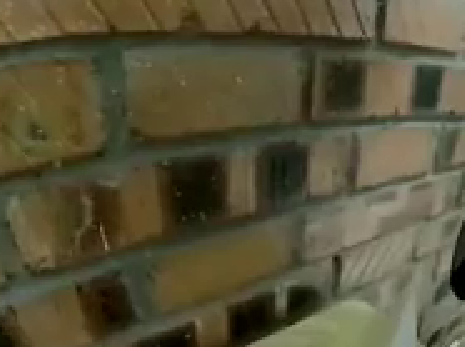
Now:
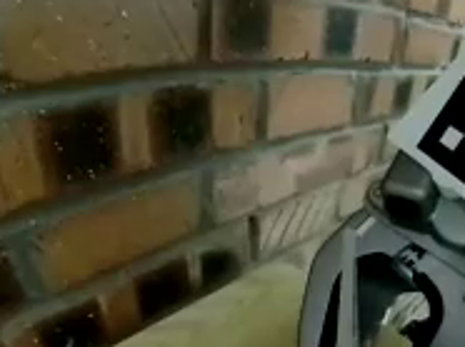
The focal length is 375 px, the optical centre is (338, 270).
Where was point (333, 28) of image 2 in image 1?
[421, 85]
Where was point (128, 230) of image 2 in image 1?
[228, 265]
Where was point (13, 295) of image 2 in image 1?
[125, 315]
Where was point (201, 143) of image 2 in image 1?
[297, 191]
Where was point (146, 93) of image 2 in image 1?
[254, 148]
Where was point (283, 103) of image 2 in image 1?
[372, 155]
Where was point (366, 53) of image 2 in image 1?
[450, 106]
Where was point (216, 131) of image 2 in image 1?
[311, 180]
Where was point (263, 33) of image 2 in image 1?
[358, 93]
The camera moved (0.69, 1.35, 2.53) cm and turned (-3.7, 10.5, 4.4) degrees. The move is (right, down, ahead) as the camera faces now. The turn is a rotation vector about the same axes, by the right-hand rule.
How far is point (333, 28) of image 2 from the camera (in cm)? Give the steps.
In image 1: (421, 85)
Lens distortion: too large to triangulate
Estimated depth ≈ 27.9 cm
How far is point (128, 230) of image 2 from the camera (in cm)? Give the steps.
In image 1: (228, 265)
Lens distortion: too large to triangulate
Estimated depth ≈ 22.7 cm
